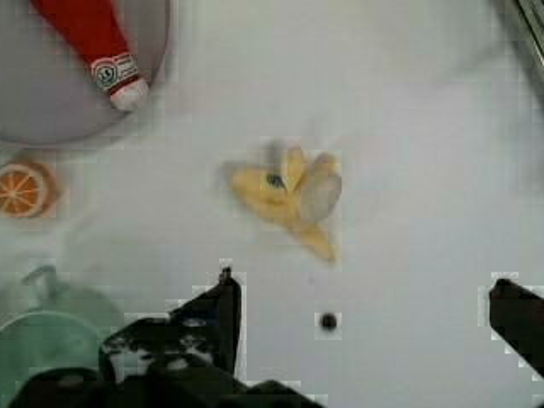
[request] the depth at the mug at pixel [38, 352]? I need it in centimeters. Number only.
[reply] 47.7
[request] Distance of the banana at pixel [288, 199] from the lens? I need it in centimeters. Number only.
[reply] 48.3
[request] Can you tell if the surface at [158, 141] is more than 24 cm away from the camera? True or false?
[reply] true
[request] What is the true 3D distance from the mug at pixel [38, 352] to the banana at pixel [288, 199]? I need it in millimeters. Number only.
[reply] 267
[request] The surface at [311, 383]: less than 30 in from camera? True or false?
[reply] true
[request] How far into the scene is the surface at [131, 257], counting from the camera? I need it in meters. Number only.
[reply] 0.494
